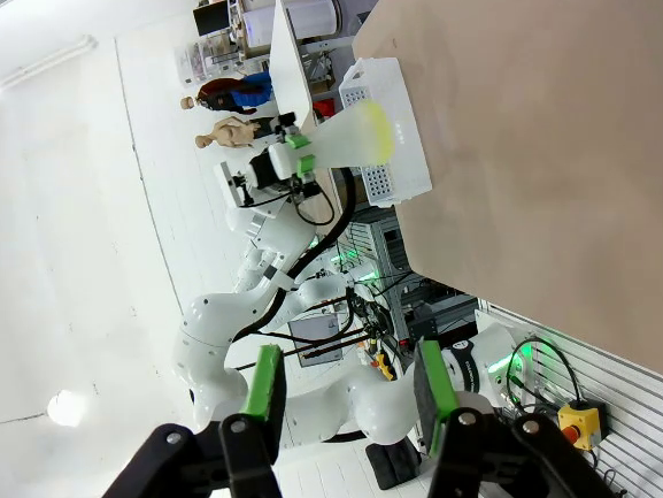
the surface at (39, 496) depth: 2.80m.
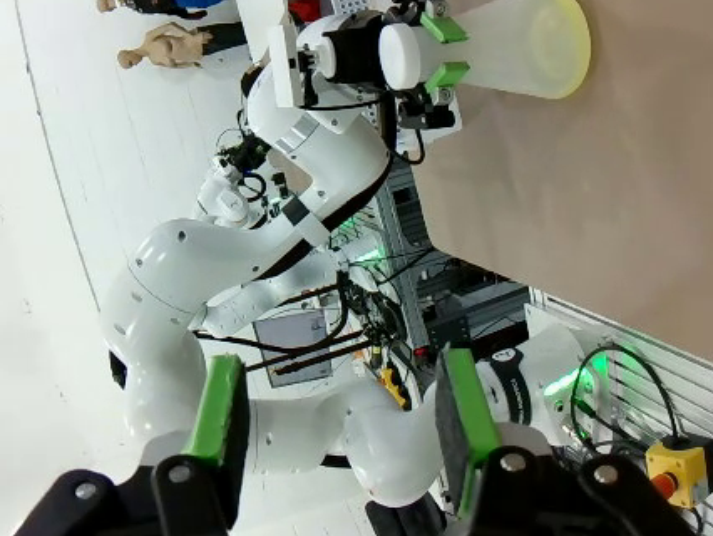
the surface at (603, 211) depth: 0.53m.
